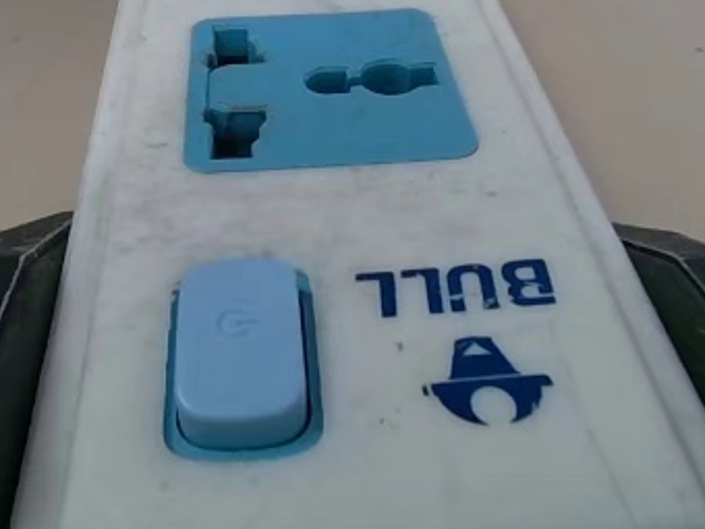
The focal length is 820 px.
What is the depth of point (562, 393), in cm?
6.6
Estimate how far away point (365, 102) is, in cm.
9.5
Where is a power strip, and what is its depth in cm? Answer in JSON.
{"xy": [361, 355], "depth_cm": 7.0}
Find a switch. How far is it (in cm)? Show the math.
Location: (241, 362)
Endpoints: (239, 260), (239, 449)
Apparent size = 449 - 260 = 189 px
Physical size ≈ 1.6 cm
Depth = focal length × physical size / apparent size = 820 × 1.6 / 189 = 6.9 cm
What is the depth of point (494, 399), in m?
0.07
